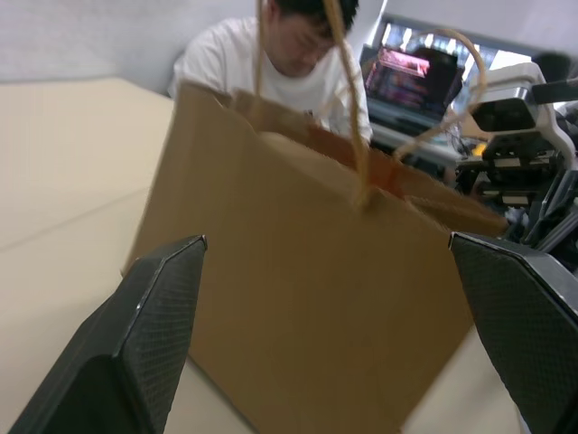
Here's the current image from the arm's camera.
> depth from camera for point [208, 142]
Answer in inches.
roughly 7.9 inches
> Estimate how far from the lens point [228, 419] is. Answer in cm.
roughly 21.0 centimeters
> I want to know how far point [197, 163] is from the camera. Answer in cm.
roughly 20.6 centimeters
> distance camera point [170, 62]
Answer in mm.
roughly 917 millimeters
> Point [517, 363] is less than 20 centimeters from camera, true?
yes
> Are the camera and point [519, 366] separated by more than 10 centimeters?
no
